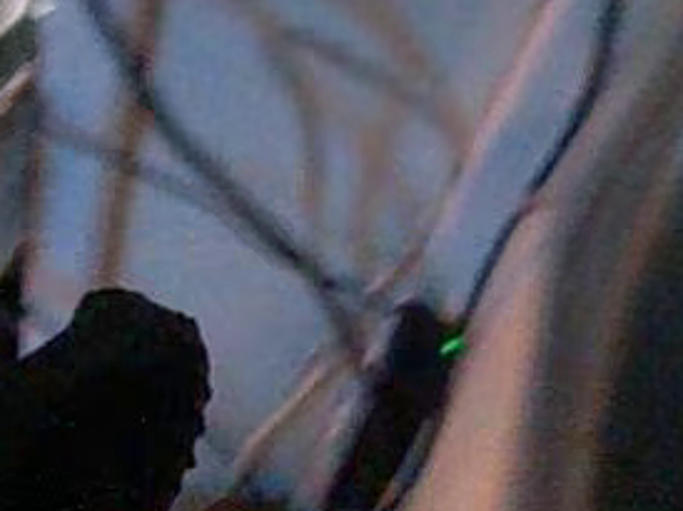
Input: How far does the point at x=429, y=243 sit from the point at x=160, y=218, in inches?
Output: approx. 5.5 in
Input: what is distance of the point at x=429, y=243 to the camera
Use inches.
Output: approx. 19.4 in
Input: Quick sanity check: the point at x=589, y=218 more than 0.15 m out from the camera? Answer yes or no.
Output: yes
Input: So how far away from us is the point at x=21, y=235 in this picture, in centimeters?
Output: approx. 53.6 cm
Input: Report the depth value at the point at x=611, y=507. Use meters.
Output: approx. 0.275 m
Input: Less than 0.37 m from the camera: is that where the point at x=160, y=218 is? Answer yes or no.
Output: no
